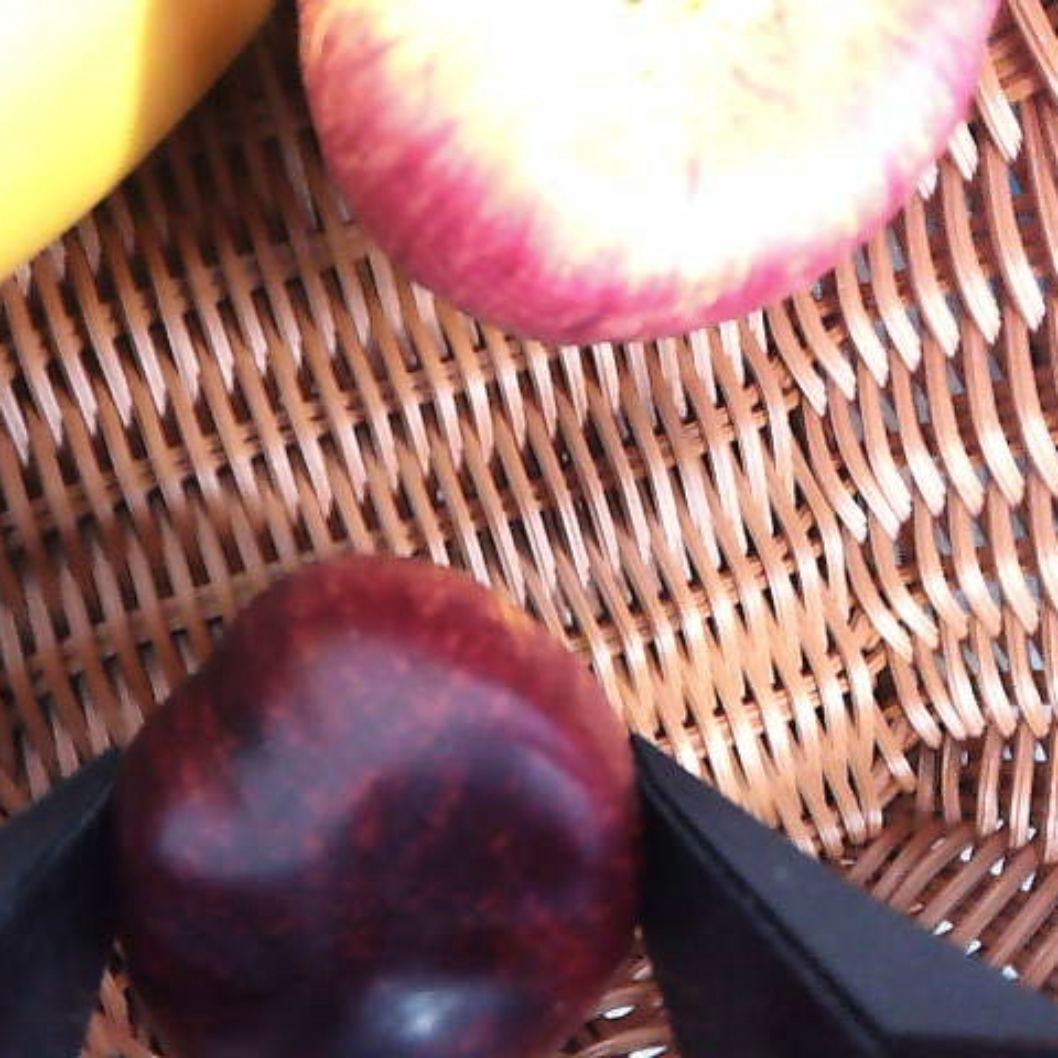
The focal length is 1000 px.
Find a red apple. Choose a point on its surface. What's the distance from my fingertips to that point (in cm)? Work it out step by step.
Where the fingertips would meet: at (388, 770), depth ≈ 12.3 cm
Red apple: at (596, 170), depth ≈ 9.2 cm
Ahead = object depth − fingertip depth = 9.2 − 12.3 = -3.1 cm
Right of the fingertips ≈ 1.9 cm
Down from the fingertips ≈ -6.3 cm
Distance = √(ahead² + right² + down²) = √((-3.1)² + 1.9² + (-6.3)²) = 7.3 cm
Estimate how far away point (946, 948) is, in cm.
7.7
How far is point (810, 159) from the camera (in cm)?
9.3
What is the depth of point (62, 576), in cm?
15.3
